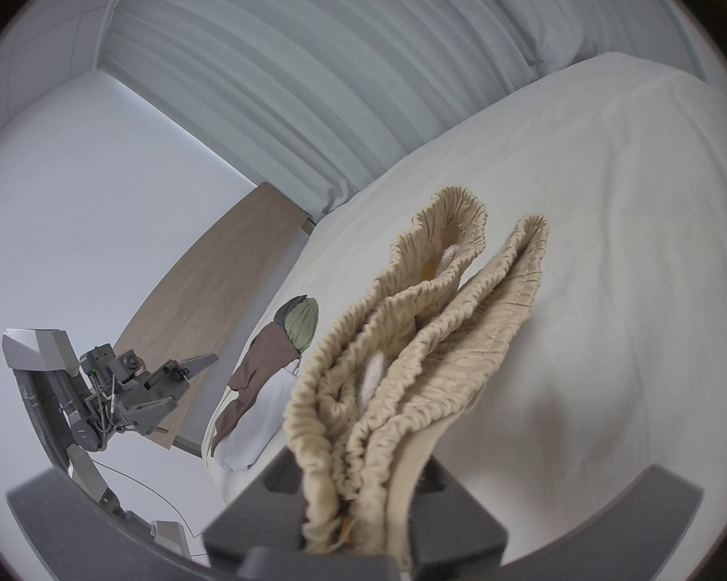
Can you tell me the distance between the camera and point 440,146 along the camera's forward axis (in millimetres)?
754

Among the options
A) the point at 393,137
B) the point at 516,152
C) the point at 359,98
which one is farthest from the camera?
the point at 393,137

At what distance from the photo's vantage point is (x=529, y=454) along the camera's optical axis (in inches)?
4.77

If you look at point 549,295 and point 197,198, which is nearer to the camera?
point 549,295

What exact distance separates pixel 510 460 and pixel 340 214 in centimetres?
119.0

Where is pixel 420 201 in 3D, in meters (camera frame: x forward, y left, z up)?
(0.548, -0.152, 0.235)

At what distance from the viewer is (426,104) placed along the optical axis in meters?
0.818

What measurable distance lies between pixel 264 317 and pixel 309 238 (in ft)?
2.103

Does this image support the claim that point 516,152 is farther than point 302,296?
No

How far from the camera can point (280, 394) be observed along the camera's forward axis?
40.5 centimetres

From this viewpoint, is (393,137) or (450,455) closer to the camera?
(450,455)

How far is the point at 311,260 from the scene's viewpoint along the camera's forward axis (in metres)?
0.940

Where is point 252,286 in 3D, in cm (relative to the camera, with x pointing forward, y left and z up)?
(102.7, 56.5, 2.4)

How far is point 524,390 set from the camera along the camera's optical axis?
0.514ft

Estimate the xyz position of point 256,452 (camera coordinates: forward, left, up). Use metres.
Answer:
(0.342, 0.214, -0.327)

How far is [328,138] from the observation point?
1048 mm

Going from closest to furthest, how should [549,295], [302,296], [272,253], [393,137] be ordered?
[549,295]
[302,296]
[393,137]
[272,253]

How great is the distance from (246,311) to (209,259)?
31.9 cm

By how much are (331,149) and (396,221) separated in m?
0.837

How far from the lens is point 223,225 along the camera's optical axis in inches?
40.07

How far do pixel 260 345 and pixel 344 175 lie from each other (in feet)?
3.523

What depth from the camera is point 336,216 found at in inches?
46.14

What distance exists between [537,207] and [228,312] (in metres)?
1.111
